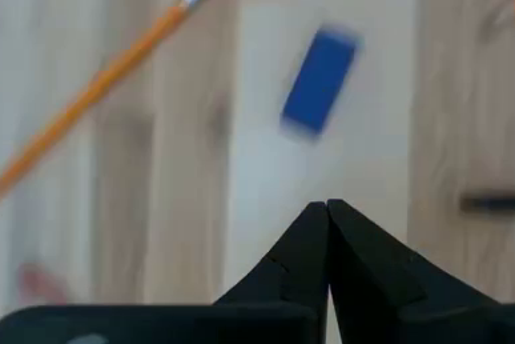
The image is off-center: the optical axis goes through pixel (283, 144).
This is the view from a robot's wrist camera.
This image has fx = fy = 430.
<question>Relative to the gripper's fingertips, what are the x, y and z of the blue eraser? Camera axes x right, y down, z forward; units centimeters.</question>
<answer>(1.0, -5.7, 8.8)</answer>
